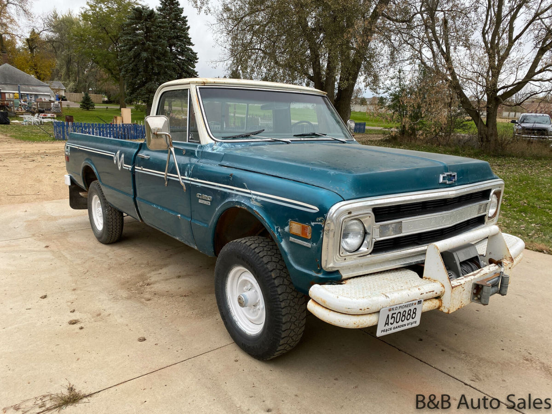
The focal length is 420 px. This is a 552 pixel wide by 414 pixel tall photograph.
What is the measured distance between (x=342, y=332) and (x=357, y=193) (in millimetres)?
1489

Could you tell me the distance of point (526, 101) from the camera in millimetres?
14867

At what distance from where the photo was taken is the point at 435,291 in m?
2.47

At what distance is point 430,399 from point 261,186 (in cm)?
171

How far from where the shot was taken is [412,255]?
108 inches

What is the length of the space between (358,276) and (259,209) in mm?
775

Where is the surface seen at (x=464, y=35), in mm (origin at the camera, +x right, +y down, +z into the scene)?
(6431, -5850, 14234)

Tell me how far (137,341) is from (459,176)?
2.68 meters

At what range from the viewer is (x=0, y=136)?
18.5 m

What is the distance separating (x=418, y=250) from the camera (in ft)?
8.99

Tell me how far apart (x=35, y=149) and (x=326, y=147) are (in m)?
14.6

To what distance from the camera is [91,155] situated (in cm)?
536

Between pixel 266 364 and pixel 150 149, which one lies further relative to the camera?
pixel 150 149

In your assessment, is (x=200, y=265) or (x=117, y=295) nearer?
(x=117, y=295)

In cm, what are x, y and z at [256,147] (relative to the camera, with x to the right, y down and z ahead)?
(-16, -49, 343)

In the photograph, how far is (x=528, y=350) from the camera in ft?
10.4

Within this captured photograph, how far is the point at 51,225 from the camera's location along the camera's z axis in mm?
6309

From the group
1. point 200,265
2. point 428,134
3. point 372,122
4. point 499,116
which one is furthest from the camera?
point 372,122

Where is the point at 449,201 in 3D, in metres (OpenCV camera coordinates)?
(1.22, -0.04, 2.92)

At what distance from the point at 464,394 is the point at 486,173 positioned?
5.50 feet

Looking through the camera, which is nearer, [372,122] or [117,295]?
[117,295]

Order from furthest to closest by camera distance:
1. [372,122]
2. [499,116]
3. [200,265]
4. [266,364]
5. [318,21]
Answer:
1. [372,122]
2. [499,116]
3. [318,21]
4. [200,265]
5. [266,364]

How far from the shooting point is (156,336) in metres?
3.23
